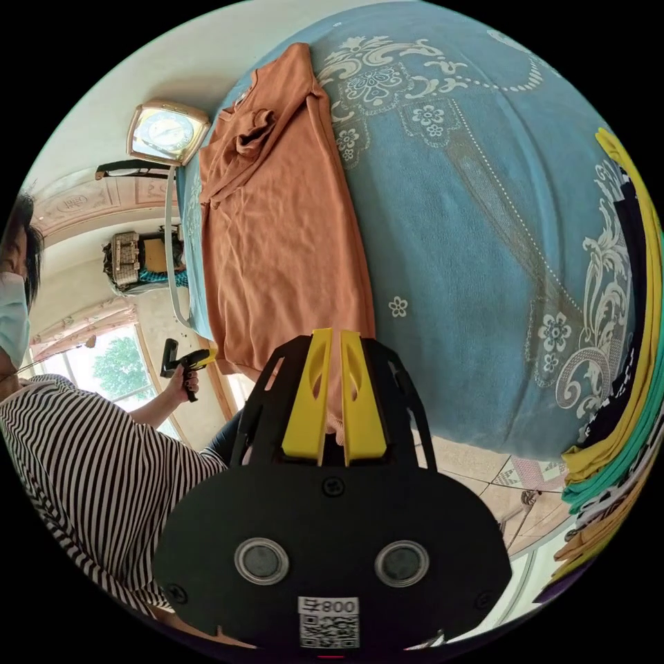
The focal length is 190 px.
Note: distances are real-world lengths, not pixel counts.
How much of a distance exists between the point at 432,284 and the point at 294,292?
25.2 cm

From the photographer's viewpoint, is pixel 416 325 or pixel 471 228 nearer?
pixel 471 228

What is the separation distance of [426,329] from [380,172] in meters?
0.225

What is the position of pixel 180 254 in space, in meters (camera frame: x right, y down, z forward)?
(-2.038, -1.083, 1.931)

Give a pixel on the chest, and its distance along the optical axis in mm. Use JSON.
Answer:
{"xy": [277, 200], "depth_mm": 336}

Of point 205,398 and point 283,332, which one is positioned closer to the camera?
point 283,332

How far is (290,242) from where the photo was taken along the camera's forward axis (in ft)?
1.125

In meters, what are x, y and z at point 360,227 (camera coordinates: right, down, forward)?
(0.036, -0.157, 0.252)

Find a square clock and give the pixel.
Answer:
(166, 132)

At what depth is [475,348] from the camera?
7.75 inches

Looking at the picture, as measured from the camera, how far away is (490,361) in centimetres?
18.7

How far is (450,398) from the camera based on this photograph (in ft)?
0.748

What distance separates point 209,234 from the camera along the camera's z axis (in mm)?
582

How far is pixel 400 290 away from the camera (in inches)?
9.59

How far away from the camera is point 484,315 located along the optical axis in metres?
0.183

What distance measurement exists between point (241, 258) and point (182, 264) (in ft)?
8.274

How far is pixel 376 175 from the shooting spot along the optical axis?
0.689 feet

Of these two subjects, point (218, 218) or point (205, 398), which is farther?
point (205, 398)

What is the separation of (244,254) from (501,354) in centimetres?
54.9
